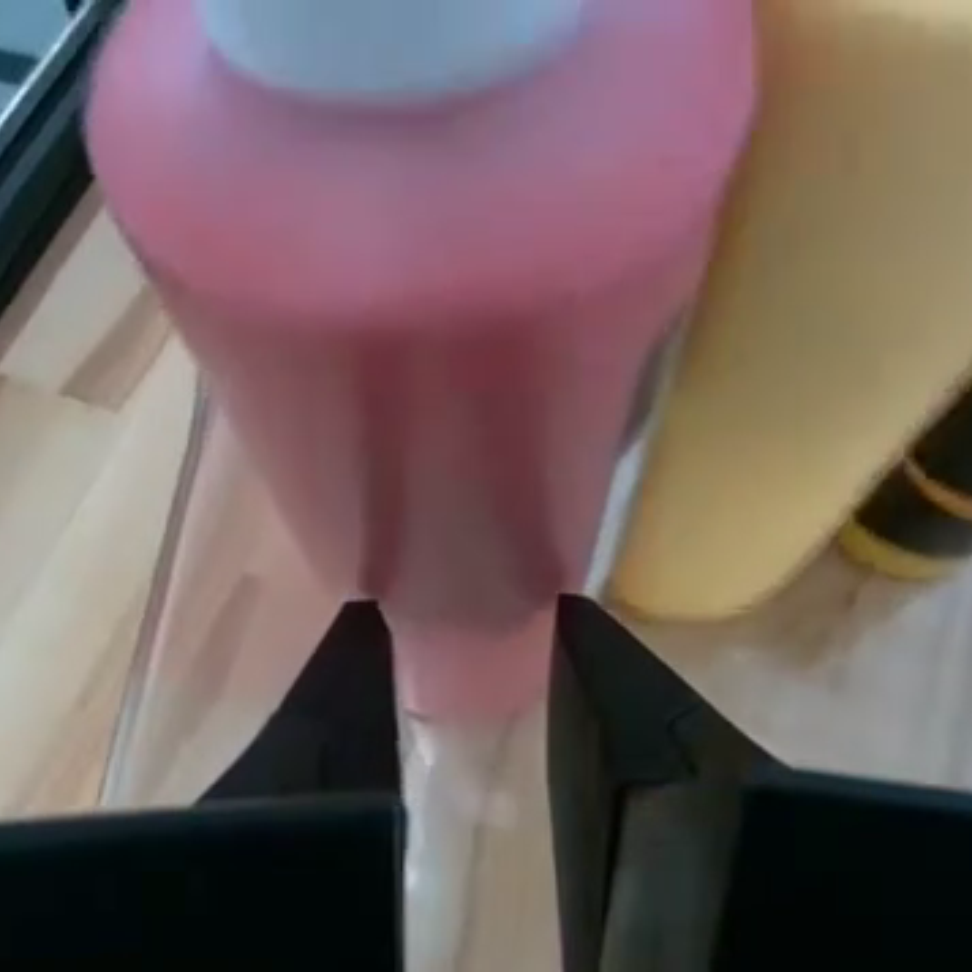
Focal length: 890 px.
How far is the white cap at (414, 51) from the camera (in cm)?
5.6
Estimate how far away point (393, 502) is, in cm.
8.3
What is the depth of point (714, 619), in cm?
17.7
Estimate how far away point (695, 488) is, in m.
0.127
